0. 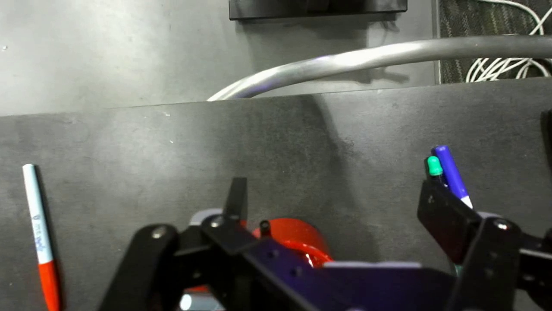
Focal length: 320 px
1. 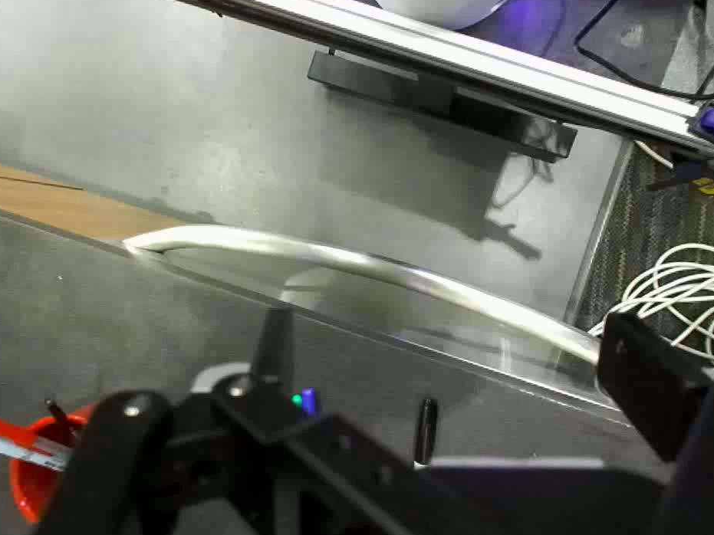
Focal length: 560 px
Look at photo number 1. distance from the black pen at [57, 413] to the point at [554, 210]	109.0cm
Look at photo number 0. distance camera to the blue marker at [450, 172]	26.4cm
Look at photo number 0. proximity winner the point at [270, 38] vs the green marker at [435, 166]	The green marker at [435, 166]
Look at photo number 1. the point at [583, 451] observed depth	42.4cm
